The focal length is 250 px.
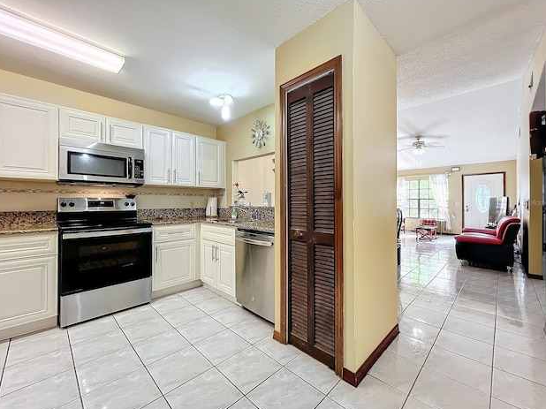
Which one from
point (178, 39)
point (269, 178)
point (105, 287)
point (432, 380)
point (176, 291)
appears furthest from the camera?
point (269, 178)

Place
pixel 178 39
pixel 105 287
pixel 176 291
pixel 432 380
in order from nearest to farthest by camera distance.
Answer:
pixel 432 380 < pixel 178 39 < pixel 105 287 < pixel 176 291

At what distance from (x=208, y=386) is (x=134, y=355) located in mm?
726

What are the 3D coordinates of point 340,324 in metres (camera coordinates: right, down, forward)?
(0.45, 0.80, 1.67)

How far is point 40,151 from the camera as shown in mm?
2484

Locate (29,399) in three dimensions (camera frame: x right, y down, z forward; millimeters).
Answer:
(-1463, 1174, 1510)

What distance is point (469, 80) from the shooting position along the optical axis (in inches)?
112

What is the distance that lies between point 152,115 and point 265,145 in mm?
1691

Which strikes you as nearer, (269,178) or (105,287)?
(105,287)

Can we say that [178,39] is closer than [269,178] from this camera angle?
Yes

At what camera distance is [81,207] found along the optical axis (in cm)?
288

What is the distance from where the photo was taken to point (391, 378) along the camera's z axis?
1650 mm

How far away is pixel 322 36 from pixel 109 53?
1.86 m

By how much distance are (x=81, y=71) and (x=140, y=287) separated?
233 centimetres

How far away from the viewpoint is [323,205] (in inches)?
70.7

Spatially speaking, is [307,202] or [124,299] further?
[124,299]

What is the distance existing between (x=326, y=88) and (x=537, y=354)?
8.21ft

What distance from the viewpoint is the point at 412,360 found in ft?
5.98

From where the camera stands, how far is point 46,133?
251cm

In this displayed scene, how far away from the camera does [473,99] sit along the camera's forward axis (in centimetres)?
343

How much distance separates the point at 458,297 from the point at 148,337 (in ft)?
11.1

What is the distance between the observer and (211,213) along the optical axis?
13.2 feet

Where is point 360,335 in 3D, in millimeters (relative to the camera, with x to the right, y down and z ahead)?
(593, 881, 1677)
